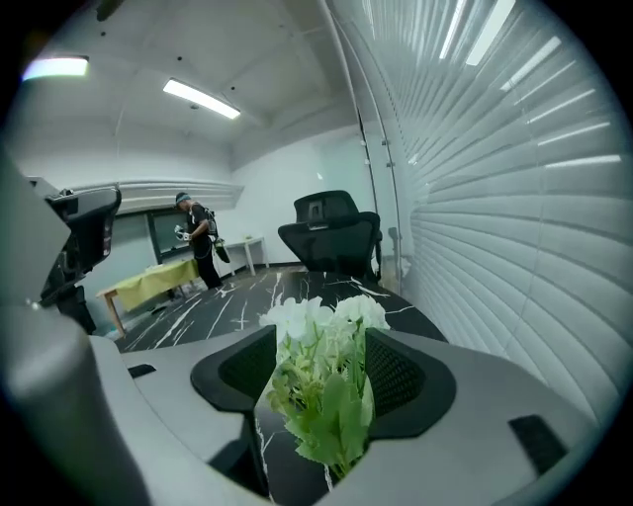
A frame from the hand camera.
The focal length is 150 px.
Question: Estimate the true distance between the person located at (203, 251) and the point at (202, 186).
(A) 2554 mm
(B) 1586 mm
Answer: (B)

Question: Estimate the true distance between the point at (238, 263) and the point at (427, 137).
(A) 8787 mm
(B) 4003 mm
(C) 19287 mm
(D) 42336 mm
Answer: (B)

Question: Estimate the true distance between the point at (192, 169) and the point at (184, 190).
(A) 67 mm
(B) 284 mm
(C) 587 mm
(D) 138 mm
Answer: (C)

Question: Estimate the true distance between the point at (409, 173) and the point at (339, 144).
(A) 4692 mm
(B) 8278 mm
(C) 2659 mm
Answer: (C)

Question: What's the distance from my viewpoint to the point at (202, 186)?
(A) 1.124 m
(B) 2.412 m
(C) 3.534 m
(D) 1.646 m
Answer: (B)

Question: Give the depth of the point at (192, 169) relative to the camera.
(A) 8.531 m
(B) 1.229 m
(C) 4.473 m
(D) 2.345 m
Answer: (D)

